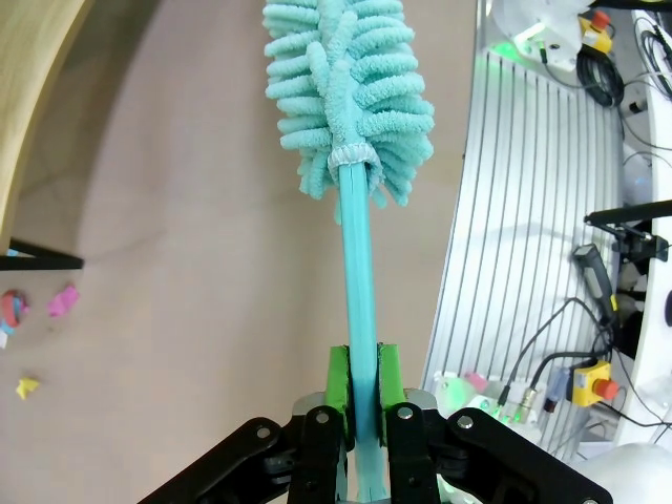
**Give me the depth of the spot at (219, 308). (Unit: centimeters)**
I'd estimate 38 centimeters.

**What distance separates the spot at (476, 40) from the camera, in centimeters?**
Estimated at 61 centimeters.

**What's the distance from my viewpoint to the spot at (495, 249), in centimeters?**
The spot at (495, 249) sits about 61 centimeters away.

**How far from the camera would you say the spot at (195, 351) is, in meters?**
Roughly 0.37 meters from the viewpoint.

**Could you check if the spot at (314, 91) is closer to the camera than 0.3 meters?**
Yes.

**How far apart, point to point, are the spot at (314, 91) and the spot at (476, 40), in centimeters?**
My estimate is 65 centimeters.

